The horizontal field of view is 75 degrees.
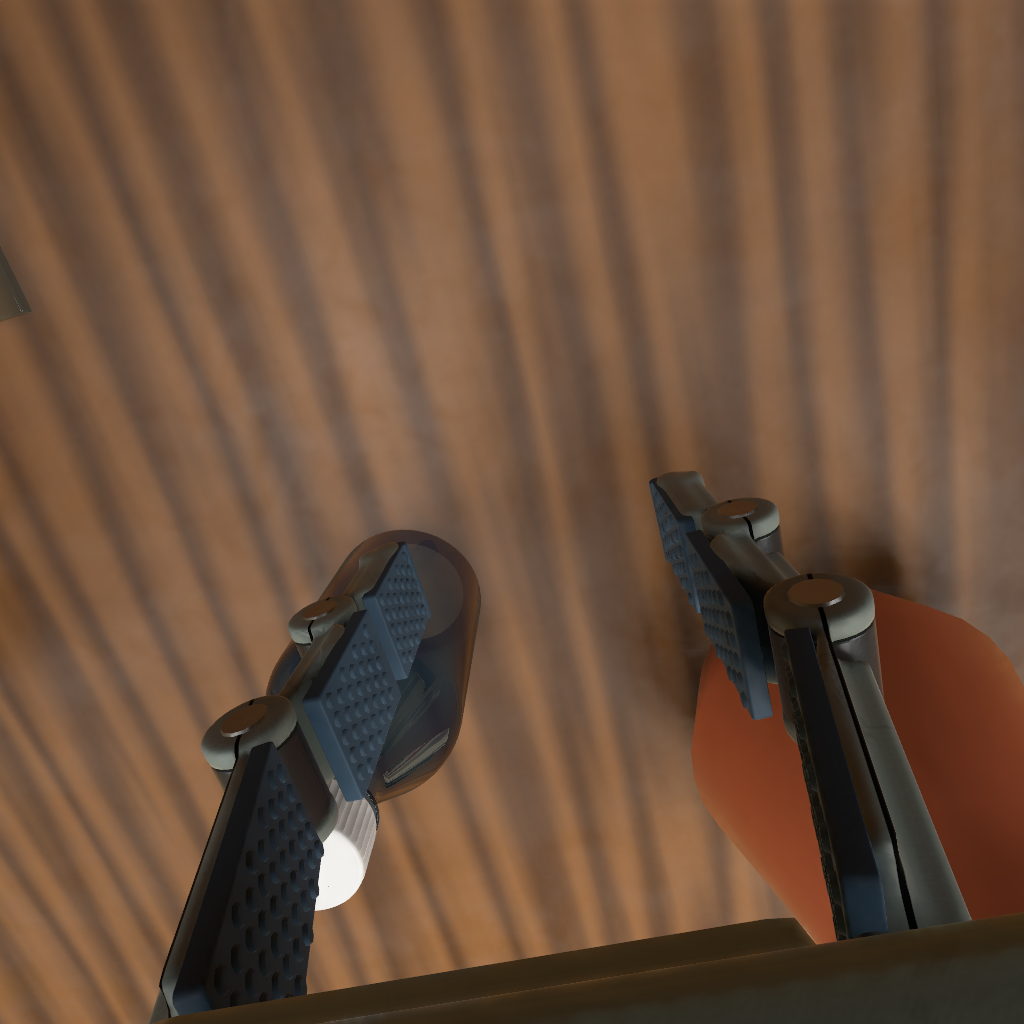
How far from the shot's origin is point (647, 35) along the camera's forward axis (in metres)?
0.24

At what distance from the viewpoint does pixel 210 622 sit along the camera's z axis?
0.33 metres

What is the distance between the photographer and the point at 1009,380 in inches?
11.11

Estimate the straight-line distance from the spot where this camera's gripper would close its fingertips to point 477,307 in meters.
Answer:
0.15

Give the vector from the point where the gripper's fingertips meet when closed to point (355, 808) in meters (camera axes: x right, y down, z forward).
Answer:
(-0.048, 0.063, 0.012)

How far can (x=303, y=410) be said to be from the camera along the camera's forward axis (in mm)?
296

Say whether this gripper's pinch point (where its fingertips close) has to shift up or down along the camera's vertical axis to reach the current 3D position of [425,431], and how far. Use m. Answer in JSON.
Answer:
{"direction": "up", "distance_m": 0.053}

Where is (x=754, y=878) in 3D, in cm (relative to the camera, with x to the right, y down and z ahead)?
(13.8, 20.8, 37.9)

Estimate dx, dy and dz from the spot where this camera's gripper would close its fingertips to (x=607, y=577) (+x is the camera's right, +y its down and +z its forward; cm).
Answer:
(4.0, 1.4, 15.0)

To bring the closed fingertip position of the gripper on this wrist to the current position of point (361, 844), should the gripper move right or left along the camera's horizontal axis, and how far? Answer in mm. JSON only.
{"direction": "left", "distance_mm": 46}

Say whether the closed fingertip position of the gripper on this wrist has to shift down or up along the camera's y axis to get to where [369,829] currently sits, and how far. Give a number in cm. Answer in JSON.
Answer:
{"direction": "down", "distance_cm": 7.0}

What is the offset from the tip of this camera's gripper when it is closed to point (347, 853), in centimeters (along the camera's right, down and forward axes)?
(-4.9, 7.1, 0.3)

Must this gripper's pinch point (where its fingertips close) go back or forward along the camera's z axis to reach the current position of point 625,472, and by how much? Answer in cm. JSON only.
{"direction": "forward", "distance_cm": 13.2}

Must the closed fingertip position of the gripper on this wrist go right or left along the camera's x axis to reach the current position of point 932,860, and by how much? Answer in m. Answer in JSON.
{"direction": "right", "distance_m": 0.037}

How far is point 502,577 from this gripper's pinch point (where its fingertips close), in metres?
0.15

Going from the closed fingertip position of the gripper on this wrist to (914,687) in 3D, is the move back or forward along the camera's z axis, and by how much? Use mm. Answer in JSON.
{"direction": "forward", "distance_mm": 62}

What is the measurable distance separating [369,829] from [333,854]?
13 millimetres

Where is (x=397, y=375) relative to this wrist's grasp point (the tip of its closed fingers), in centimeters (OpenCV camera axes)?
(-5.6, -7.7, 12.1)

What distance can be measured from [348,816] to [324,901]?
25 millimetres
